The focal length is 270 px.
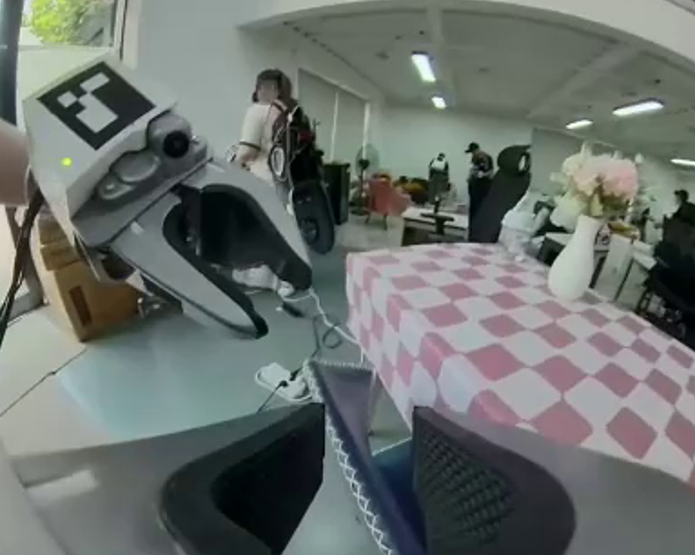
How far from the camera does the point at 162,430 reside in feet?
2.974

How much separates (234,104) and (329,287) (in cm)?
200.0

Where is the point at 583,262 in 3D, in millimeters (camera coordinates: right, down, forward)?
(528, -36, 484)

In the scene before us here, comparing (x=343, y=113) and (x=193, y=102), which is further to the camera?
(x=343, y=113)

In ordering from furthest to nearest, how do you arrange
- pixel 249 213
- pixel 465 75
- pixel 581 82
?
pixel 465 75, pixel 581 82, pixel 249 213

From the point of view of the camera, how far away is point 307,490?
3.39 inches

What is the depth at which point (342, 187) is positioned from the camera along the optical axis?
403.1 cm

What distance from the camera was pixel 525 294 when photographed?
546mm

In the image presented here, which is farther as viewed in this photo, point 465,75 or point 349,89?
point 349,89

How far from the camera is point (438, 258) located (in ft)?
2.361

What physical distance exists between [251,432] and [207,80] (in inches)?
111.89

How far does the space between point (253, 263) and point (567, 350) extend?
1.626 ft

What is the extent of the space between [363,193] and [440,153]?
5.674 feet

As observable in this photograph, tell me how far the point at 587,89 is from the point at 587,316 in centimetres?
402.0

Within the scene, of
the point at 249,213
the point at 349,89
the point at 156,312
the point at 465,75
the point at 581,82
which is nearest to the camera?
the point at 249,213

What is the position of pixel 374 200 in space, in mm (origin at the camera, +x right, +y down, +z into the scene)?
(442, -1285, 4395)

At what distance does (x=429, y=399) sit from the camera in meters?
0.422

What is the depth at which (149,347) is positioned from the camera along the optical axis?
134.0cm

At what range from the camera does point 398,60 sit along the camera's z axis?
10.236 ft

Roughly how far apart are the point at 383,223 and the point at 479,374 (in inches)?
165.87

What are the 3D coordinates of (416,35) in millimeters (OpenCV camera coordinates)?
(706, -2677, 2345)

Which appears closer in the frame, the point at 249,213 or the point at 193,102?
the point at 249,213

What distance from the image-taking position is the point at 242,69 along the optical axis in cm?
221.3
